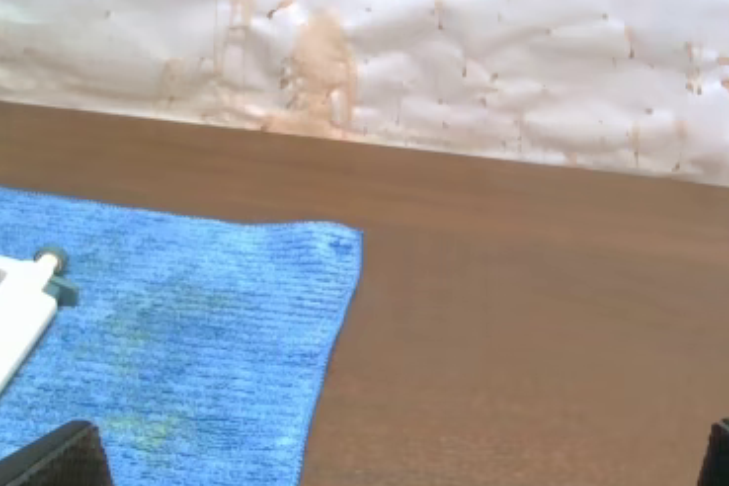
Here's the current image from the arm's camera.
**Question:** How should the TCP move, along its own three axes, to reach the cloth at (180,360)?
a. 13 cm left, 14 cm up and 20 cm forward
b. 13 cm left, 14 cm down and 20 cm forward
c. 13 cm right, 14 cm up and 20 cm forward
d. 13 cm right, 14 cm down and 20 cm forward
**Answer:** b

